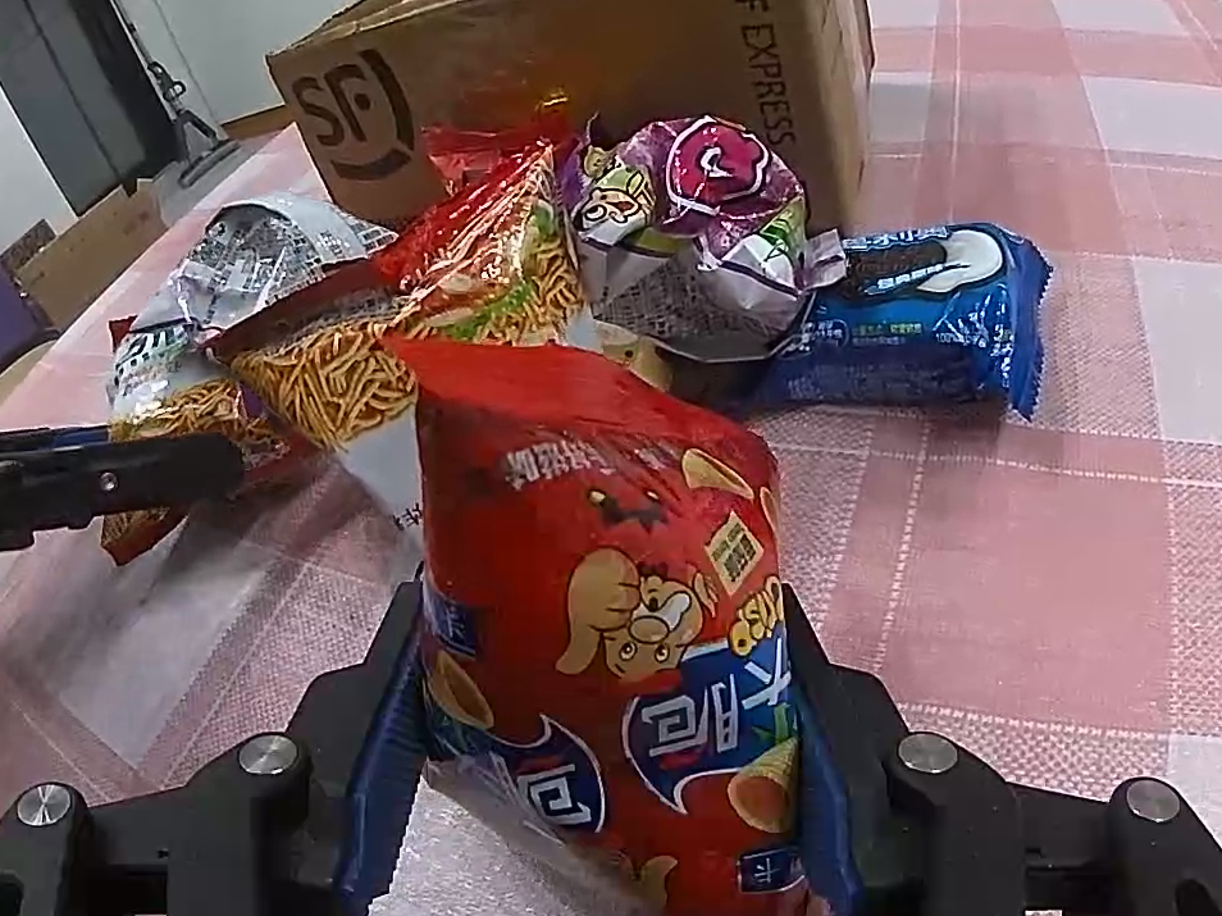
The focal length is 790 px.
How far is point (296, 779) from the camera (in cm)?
7.3
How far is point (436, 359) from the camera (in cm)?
8.7
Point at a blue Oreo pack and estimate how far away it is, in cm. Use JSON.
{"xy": [930, 315], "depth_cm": 18.9}
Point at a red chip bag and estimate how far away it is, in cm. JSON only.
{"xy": [603, 604], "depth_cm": 8.3}
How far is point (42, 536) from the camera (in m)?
0.293
